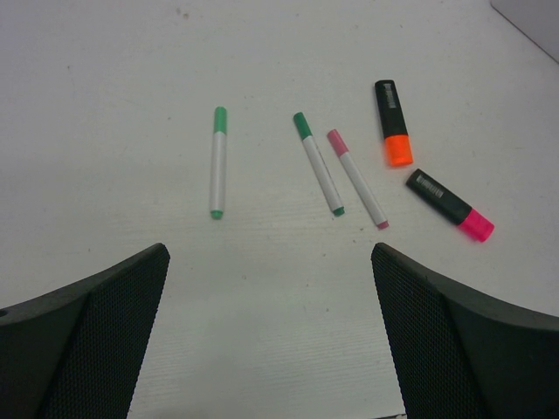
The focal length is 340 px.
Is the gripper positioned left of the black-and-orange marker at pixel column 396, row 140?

Yes.

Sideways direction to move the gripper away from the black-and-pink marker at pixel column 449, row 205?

Left.

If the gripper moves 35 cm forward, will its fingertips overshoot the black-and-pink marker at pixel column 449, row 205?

Yes.

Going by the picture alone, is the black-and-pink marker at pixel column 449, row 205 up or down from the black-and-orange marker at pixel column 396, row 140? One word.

Down.

